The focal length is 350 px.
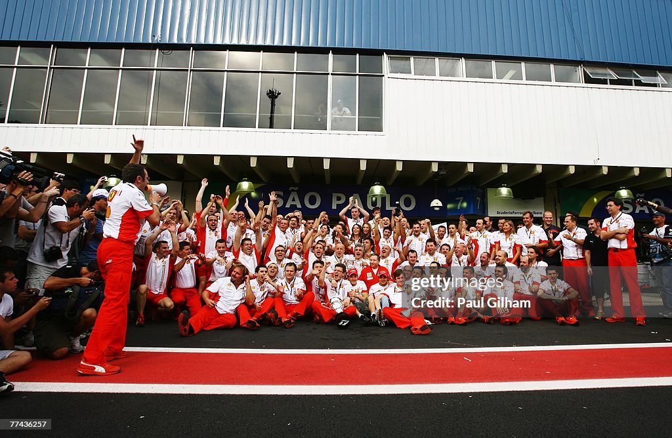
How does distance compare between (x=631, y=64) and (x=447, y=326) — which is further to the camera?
(x=631, y=64)

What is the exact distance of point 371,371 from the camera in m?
3.23

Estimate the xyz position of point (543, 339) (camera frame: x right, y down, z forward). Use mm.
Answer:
(2656, 1553, 4535)

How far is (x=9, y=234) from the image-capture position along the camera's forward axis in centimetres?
409

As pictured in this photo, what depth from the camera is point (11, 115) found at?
33.5 ft

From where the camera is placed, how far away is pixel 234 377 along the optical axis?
3.03 m

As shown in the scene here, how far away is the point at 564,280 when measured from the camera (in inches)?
249

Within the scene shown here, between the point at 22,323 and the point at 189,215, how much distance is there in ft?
27.5

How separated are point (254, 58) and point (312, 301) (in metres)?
8.36

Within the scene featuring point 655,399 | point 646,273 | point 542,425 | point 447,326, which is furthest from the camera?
point 646,273

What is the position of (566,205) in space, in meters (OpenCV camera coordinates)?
(7.99, -0.47, 12.25)

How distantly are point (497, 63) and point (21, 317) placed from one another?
41.7 feet

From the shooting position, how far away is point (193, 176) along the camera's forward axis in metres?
11.8

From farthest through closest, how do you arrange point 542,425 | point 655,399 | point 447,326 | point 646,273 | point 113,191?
point 646,273 > point 447,326 > point 113,191 > point 655,399 > point 542,425

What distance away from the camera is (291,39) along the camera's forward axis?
10.9m

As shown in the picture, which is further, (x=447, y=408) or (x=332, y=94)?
(x=332, y=94)

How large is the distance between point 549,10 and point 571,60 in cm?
188

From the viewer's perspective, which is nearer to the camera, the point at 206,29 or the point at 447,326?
the point at 447,326

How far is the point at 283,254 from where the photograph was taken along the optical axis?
6355mm

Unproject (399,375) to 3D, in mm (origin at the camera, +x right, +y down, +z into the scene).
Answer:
(559, 1382, 3121)

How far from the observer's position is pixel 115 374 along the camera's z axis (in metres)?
3.09

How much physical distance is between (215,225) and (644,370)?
6.52 meters

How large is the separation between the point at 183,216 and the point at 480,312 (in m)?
5.64
